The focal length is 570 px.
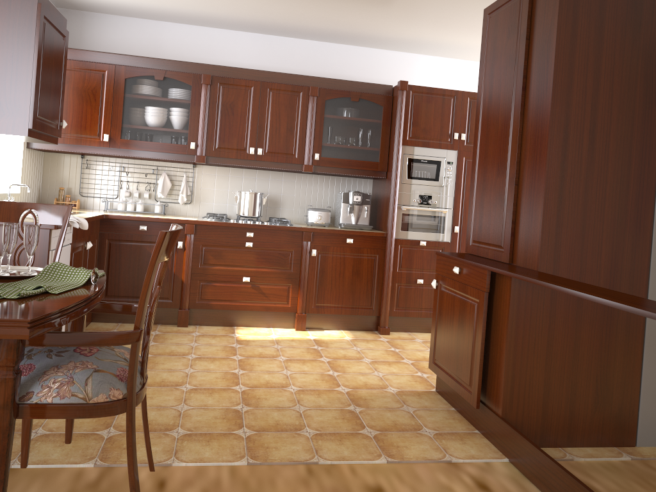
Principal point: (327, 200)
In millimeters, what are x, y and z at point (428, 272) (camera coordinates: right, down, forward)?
(833, 593, 4674)

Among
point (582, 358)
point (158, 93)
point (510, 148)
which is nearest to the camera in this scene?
point (582, 358)

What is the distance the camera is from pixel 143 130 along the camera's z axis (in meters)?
4.35

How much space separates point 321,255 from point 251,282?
0.59 meters

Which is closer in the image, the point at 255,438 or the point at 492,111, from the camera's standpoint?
the point at 255,438

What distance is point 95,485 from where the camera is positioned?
1.97 meters

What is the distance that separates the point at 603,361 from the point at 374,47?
3.40 metres

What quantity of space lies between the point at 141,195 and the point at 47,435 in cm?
271

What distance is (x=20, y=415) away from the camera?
1.35 meters

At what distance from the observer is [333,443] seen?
8.00 feet

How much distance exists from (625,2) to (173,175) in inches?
140

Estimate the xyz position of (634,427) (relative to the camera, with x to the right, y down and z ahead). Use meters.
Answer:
(1.43, 1.06, 2.64)

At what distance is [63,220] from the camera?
2391 millimetres

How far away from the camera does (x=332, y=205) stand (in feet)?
16.7

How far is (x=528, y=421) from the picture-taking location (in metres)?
2.54

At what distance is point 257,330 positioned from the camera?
4.36 metres

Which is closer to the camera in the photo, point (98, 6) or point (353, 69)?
point (98, 6)

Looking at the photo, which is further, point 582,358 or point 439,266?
point 439,266

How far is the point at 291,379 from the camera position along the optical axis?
3.25m

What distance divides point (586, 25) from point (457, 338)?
5.28 ft

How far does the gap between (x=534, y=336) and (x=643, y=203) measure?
2.66 feet

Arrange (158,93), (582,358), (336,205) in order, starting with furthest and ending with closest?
(336,205) → (158,93) → (582,358)

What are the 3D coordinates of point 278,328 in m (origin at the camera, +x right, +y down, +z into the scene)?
(-0.39, 1.01, 4.44)
